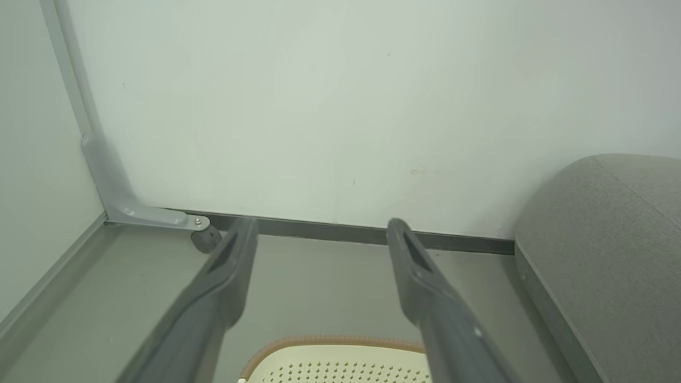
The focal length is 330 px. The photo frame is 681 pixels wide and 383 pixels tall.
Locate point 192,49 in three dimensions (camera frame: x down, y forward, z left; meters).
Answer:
(-0.237, 0.542, 0.246)

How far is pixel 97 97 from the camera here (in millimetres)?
574

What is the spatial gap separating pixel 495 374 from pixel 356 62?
559mm

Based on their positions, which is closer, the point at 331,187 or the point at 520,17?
the point at 520,17

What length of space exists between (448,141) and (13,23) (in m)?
0.712

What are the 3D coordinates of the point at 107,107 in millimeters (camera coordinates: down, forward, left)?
(-157, 583, 433)

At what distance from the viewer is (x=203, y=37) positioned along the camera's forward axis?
0.534 metres

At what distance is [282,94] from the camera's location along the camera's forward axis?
0.591m

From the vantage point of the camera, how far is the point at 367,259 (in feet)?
2.462

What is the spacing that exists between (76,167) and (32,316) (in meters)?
0.259

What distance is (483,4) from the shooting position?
52.9cm

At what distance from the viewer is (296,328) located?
0.576 meters

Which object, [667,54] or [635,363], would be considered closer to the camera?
[635,363]

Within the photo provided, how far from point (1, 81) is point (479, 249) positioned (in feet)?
3.095

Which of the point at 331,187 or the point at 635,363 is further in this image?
the point at 331,187

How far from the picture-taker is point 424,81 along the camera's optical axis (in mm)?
590

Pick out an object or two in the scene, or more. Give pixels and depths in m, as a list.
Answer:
- floor (319, 289): 0.657 m

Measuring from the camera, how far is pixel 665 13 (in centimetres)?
53.9
